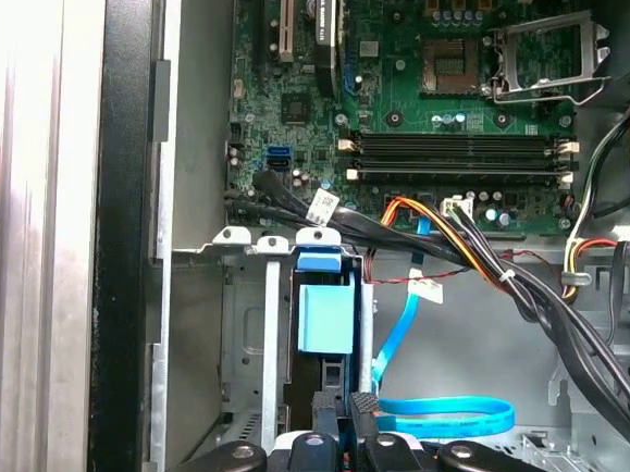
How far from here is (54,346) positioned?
339mm

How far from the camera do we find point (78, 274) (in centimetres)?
34.1

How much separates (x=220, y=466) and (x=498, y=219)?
0.836ft

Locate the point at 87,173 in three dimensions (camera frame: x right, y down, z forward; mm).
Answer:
(-182, -50, 345)

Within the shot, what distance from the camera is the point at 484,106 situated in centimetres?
30.6

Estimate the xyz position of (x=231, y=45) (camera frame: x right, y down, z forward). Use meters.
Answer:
(-0.062, -0.142, 0.322)

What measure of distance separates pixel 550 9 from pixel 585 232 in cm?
15.8

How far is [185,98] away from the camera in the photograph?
0.238 metres

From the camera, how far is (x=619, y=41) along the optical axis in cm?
26.5

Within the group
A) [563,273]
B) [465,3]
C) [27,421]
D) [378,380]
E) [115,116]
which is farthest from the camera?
[27,421]

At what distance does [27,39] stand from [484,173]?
37.6 centimetres

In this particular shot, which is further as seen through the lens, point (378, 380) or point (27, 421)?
point (27, 421)

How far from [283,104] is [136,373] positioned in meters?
0.220

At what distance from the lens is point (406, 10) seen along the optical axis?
12.36 inches

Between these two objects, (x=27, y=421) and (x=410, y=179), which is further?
(x=27, y=421)

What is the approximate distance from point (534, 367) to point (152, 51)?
1.027 ft

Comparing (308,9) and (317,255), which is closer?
(317,255)

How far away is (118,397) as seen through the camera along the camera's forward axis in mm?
154

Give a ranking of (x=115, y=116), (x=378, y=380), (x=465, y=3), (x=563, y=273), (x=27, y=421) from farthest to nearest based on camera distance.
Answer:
1. (x=27, y=421)
2. (x=465, y=3)
3. (x=563, y=273)
4. (x=378, y=380)
5. (x=115, y=116)

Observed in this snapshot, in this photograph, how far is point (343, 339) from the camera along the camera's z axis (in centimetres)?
16.7

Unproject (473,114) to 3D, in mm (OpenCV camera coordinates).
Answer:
(112, -86, 306)

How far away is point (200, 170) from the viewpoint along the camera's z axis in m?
0.264

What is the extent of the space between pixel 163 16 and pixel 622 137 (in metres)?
0.305
